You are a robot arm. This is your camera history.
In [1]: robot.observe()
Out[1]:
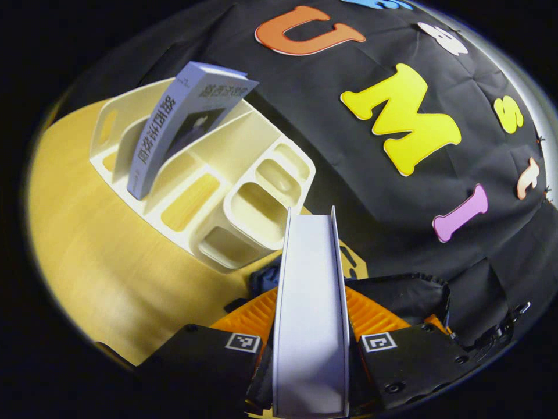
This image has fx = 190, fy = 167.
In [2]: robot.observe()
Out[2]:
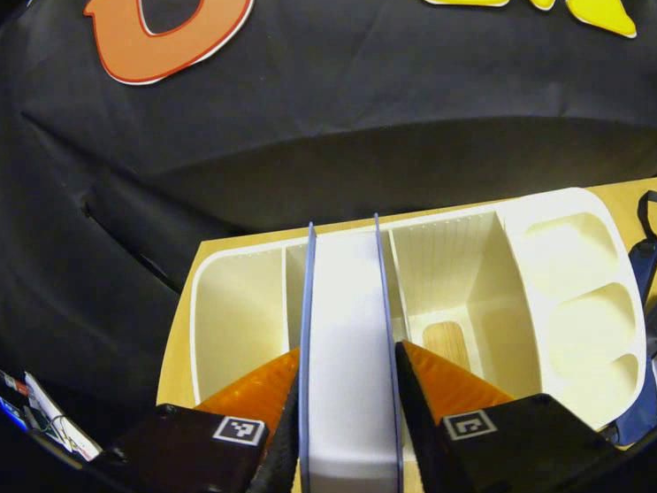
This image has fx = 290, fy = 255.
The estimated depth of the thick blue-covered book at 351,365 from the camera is 11.8 centimetres.
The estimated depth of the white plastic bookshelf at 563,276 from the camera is 14.8 centimetres.
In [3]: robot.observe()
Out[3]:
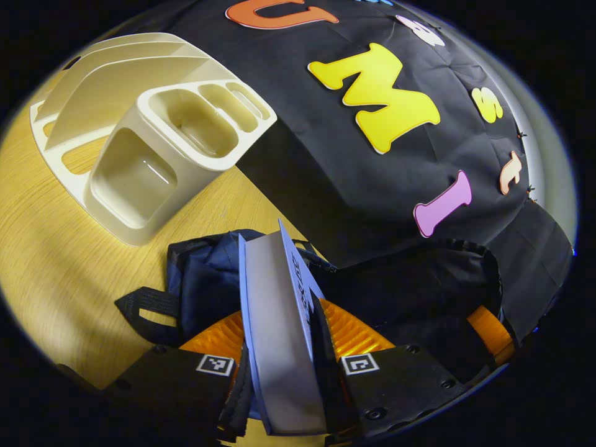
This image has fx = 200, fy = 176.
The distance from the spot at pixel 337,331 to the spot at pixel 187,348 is 8.3 centimetres.
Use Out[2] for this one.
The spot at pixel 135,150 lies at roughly 34.8 centimetres from the camera.
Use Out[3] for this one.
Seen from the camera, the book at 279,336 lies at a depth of 9.1 centimetres.
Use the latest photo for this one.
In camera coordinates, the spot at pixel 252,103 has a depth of 24.0 centimetres.
